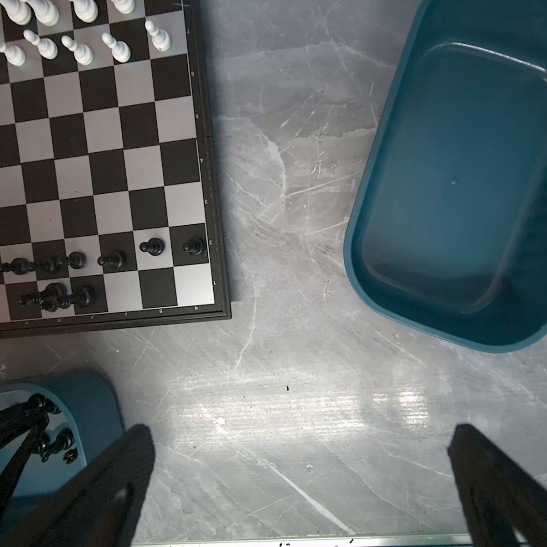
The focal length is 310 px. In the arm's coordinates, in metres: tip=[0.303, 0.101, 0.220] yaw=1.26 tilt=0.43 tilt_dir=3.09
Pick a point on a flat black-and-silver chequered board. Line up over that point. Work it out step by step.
Flat black-and-silver chequered board: at (33, 142)
Where the gripper would land: (321, 308)
Error right in the picture ≈ -0.277 m
Error up in the picture ≈ 0.150 m
Picture right, in the arm's axes = (cos(yaw), sin(yaw)) = (cos(1.26), sin(1.26)) = (0.306, 0.952)
Picture up, in the arm's axes = (-sin(yaw), cos(yaw)) = (-0.952, 0.306)
Move = error right × picture right + error up × picture up = -0.277 × (0.306, 0.952) + 0.150 × (-0.952, 0.306) = (-0.228, -0.218) m
New position = tip + move = (0.303, 0.101) + (-0.228, -0.218) = (0.075, -0.117) m
Distance to move = √((-0.228)² + (-0.218)²) = 0.315 m
Lined up before the move (within 0.02 m)? 0.315 ≥ 0.02, so no
